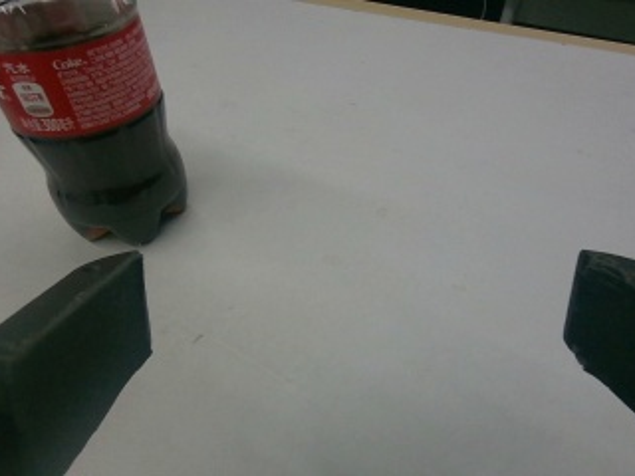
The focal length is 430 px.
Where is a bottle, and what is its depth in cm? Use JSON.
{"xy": [60, 54], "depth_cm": 14.9}
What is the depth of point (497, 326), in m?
0.177
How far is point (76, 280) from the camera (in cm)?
7.4
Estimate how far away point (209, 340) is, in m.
0.176
